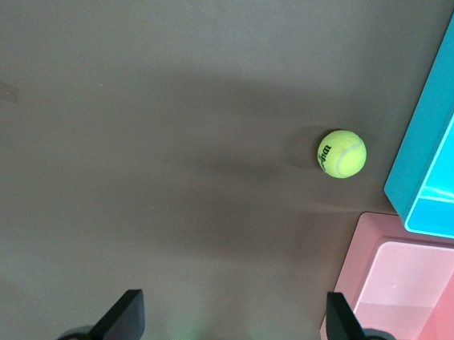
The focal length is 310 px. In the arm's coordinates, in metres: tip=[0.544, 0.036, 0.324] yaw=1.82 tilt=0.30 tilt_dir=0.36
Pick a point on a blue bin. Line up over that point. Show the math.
Blue bin: pixel (437, 146)
Where the gripper would land: (240, 137)
Offset right in the image ~ 0.243 m
Offset up in the image ~ 0.009 m (as if seen from straight overhead; perspective puts the point's pixel below the landing spot)
Image right, in the arm's axes = (cos(yaw), sin(yaw)) = (cos(1.82), sin(1.82)) = (-0.247, 0.969)
Image up, in the arm's axes = (-sin(yaw), cos(yaw)) = (-0.969, -0.247)
Move = offset right * image right + offset up * image up = 0.243 * (-0.247, 0.969) + 0.009 * (-0.969, -0.247) = (-0.069, 0.233) m
Goal = tip + move = (0.544, 0.036) + (-0.069, 0.233) = (0.475, 0.269) m
Distance to move = sqrt((-0.069)**2 + 0.233**2) = 0.243 m
Lined up before moving (within 0.02 m)? 0.243 >= 0.02, so no
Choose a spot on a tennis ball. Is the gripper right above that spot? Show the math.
Tennis ball: pixel (341, 153)
Where the gripper would land: (240, 137)
Offset right in the image ~ 0.134 m
Offset up in the image ~ -0.008 m
Image right, in the arm's axes = (cos(yaw), sin(yaw)) = (cos(1.82), sin(1.82)) = (-0.247, 0.969)
Image up, in the arm's axes = (-sin(yaw), cos(yaw)) = (-0.969, -0.247)
Move = offset right * image right + offset up * image up = 0.134 * (-0.247, 0.969) + (-0.008) * (-0.969, -0.247) = (-0.025, 0.132) m
Goal = tip + move = (0.544, 0.036) + (-0.025, 0.132) = (0.519, 0.168) m
Distance to move = sqrt((-0.025)**2 + 0.132**2) = 0.134 m
Lined up (within 0.02 m)? 0.134 >= 0.02, so no
